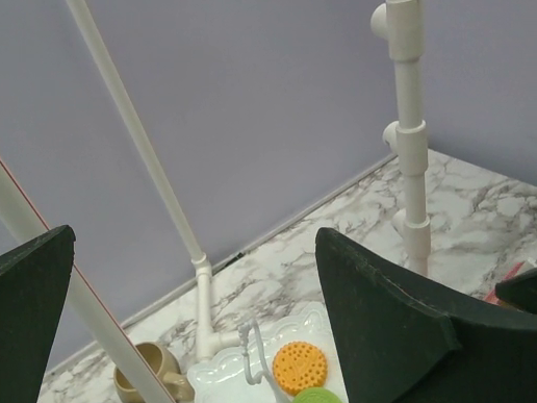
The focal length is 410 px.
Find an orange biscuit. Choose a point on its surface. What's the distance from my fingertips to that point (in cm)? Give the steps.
Where the fingertips would meet: at (194, 236), depth ≈ 14.9 cm
Orange biscuit: at (300, 363), depth ≈ 35.8 cm
Forward = object depth - fingertip depth = 35.8 - 14.9 = 20.9 cm
Right of the fingertips ≈ 8.4 cm
Down from the fingertips ≈ 14.0 cm
Distance = √(forward² + right² + down²) = √(20.9² + 8.4² + 14.0²) = 26.5 cm
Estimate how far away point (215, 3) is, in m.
0.681
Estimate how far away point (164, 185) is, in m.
0.742
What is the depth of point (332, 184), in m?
0.956
